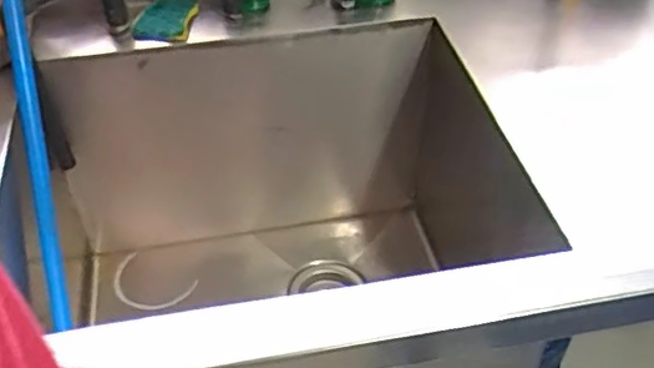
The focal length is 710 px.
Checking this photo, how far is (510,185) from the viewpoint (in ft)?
3.518

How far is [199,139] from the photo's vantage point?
3.295ft

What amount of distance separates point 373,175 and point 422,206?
0.105 metres

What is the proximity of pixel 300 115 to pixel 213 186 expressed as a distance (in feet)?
0.585

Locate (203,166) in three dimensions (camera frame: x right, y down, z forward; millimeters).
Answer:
(-178, -25, 1033)

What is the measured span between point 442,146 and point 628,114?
261 mm

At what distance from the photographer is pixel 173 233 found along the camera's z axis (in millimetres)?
1090

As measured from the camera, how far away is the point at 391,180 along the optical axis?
1086mm

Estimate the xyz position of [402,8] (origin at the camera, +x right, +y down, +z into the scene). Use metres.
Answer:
(0.099, -0.228, 0.923)

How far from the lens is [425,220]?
113.2cm

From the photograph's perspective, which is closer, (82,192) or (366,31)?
(366,31)

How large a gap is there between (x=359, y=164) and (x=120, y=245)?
38.2cm

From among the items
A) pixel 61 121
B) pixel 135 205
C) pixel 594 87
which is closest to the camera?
pixel 594 87

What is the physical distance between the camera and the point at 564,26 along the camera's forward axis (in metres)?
0.909

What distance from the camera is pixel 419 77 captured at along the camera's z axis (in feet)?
3.157

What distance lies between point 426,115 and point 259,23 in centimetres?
26.9

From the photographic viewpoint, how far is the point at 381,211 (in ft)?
3.652

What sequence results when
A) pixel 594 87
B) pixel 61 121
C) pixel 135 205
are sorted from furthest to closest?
pixel 135 205, pixel 61 121, pixel 594 87

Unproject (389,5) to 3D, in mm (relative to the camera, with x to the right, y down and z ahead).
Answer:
(83, -237, 948)

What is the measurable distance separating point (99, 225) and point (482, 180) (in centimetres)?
57.8

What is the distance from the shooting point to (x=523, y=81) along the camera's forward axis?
0.861 m

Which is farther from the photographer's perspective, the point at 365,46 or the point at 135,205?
the point at 135,205
